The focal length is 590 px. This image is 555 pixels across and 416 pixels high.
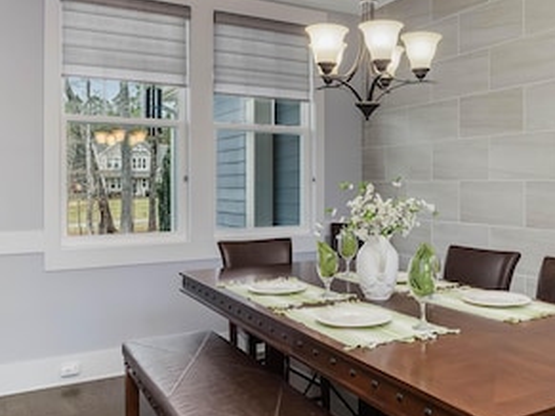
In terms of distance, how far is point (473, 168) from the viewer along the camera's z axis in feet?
12.3

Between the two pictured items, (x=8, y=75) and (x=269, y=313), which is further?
(x=8, y=75)

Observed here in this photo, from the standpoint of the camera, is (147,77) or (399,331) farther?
(147,77)

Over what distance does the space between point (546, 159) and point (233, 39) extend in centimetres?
239

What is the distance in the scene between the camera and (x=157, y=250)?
419 centimetres

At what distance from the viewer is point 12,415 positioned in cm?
352

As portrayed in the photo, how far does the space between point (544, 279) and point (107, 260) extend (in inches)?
109

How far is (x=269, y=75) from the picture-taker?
14.8 ft

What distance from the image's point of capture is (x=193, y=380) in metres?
2.24

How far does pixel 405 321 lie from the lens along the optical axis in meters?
2.00

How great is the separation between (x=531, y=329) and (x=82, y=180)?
10.2 feet

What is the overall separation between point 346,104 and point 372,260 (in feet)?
8.97

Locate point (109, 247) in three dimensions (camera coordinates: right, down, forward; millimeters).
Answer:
(-1078, 249, 4065)

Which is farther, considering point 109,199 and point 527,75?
point 109,199

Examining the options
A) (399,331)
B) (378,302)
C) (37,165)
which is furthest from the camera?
(37,165)

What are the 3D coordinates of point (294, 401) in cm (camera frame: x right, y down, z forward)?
(7, 65, 203)

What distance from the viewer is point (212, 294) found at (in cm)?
274

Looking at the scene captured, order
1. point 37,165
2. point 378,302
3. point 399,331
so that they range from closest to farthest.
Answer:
point 399,331, point 378,302, point 37,165

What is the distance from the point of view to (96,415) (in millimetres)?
3470

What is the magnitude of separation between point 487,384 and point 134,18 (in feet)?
11.4

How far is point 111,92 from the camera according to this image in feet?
13.6

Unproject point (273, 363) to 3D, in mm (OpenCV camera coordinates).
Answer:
(-3, 847, 3293)

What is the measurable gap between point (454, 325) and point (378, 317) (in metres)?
0.26
